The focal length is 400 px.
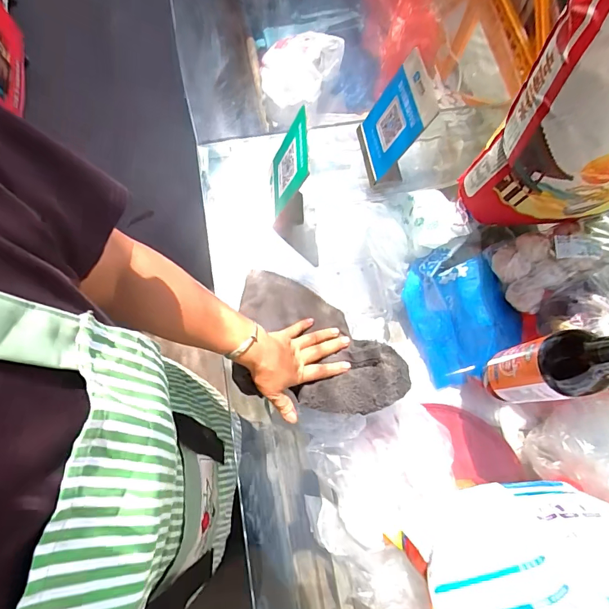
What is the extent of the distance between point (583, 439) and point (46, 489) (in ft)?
2.27

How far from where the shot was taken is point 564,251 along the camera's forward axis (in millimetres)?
590

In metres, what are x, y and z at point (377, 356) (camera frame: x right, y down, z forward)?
(0.103, 0.073, 0.558)

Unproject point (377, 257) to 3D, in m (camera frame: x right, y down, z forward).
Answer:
(0.135, -0.087, 0.734)

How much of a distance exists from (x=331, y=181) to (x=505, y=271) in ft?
1.14

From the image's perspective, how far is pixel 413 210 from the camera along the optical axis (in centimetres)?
70.7

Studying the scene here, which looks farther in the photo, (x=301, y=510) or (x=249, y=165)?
(x=301, y=510)

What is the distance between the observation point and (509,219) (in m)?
0.65

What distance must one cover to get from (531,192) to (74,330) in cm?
59.0

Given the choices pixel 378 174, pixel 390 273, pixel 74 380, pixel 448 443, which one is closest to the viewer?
pixel 74 380

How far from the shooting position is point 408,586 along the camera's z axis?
1.754 ft

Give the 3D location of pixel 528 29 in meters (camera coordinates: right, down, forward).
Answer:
(0.484, -0.594, 0.856)

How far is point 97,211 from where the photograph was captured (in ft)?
0.96

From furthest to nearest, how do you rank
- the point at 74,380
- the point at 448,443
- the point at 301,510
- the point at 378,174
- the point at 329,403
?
the point at 301,510, the point at 378,174, the point at 448,443, the point at 329,403, the point at 74,380

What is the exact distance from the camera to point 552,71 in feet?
1.41

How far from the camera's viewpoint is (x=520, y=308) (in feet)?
2.02

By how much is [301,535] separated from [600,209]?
1173mm

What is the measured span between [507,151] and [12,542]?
25.46 inches

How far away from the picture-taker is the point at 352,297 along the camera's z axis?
2.398 feet

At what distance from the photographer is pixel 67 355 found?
0.657ft

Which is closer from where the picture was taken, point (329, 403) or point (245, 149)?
point (329, 403)

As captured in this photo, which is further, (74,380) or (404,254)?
(404,254)

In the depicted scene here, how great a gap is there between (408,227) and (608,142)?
0.30m
